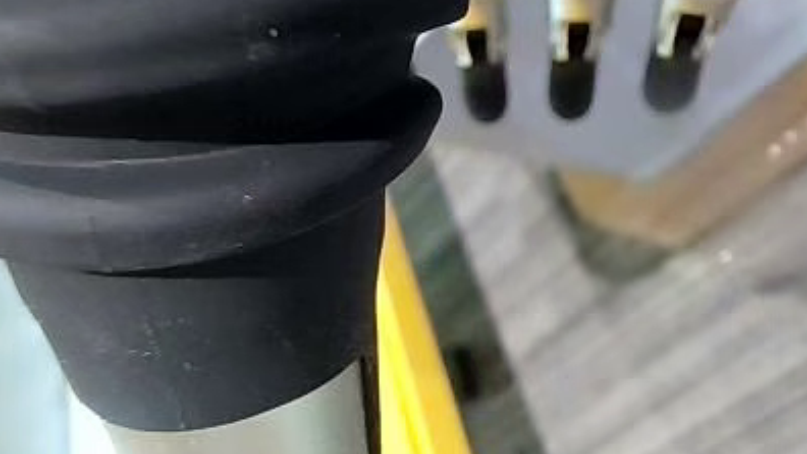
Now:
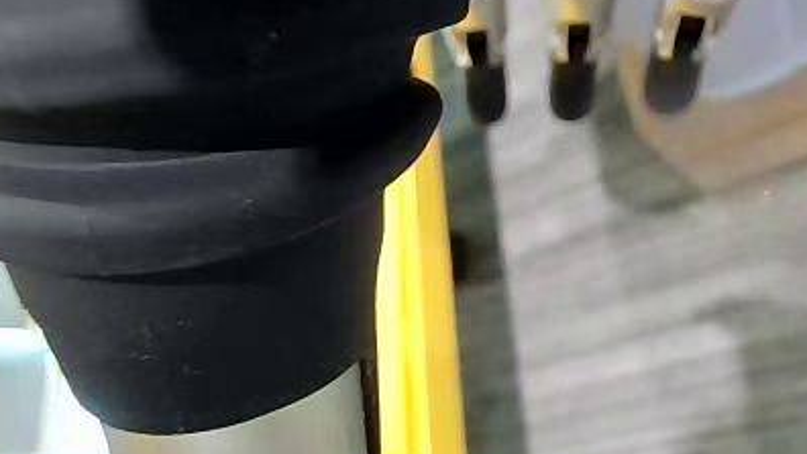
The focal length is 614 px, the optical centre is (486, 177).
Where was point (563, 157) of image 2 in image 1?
[539, 245]
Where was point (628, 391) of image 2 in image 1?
out of view
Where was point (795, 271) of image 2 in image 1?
[779, 304]
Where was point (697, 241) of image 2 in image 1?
[682, 297]
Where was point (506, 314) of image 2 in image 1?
[526, 415]
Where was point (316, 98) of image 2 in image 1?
on the gripper
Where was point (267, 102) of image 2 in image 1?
on the gripper
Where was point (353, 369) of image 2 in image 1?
on the gripper
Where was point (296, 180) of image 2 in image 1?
on the gripper
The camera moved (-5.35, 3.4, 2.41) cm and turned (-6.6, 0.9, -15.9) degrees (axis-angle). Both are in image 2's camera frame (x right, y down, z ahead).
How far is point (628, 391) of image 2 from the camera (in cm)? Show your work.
Same point in image 1: out of view, so can't triangulate
Estimated depth ≈ 61.5 cm
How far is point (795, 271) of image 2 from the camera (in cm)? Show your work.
Same point in image 1: (779, 304)
Lens distortion: small
Without the rotation = (779, 304) rotated by (6.6, -0.9, 15.9) degrees = (726, 303)
Disparity in x = 726 - 795 = -69 px
Pixels from centre = 726 - 486 = 240 px
Depth = (focal length × move right - pixels from centre × move ahead) / disparity = (614 × (-5.35) - 240 × 2.41) / (-69) = (-3284.9 - 578.4) / (-69) = -3863.3 / (-69) = 56.0 cm
